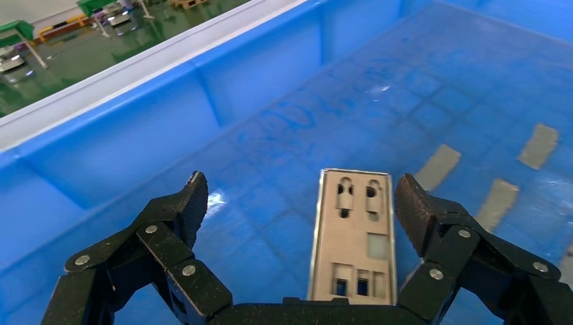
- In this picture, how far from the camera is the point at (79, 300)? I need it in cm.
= 7.9
